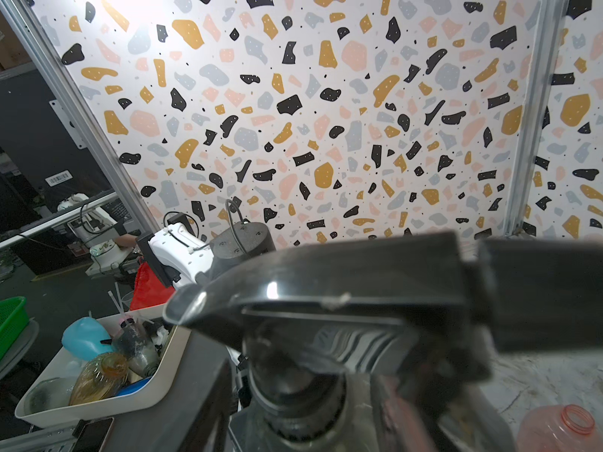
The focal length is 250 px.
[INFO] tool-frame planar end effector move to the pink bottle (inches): right 12.7, down 10.7
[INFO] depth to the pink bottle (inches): 12.6
